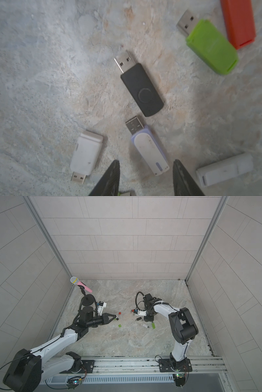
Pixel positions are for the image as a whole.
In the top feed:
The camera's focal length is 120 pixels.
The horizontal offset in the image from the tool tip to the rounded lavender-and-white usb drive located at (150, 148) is 0.3 cm right.
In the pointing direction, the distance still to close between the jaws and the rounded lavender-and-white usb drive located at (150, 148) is 1.7 cm.
